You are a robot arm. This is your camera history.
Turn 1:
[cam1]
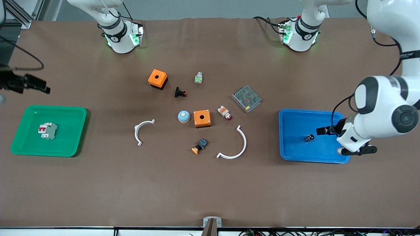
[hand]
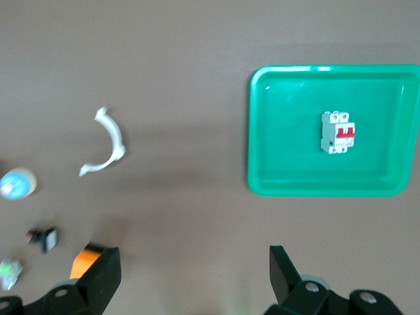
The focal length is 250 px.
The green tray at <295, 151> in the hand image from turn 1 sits 54.5 cm from the camera.
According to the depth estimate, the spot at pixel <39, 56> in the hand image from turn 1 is 51.3 cm from the camera.
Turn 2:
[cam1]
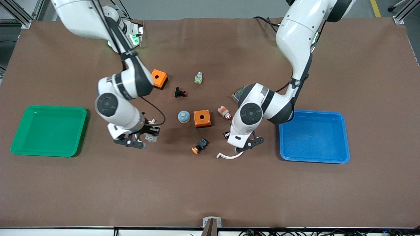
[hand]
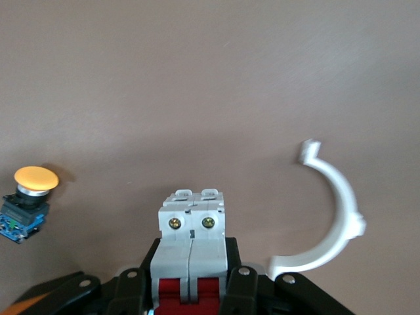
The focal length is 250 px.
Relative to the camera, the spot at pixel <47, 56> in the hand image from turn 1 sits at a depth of 51.2 cm.
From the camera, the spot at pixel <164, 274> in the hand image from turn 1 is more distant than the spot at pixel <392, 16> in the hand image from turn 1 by 15.3 cm.
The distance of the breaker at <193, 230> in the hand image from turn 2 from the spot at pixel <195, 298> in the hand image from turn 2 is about 3.4 cm.
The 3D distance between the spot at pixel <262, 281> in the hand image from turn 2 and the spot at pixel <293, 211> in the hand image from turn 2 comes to 16.6 cm.
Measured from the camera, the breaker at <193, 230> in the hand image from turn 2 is 13.8 cm away.
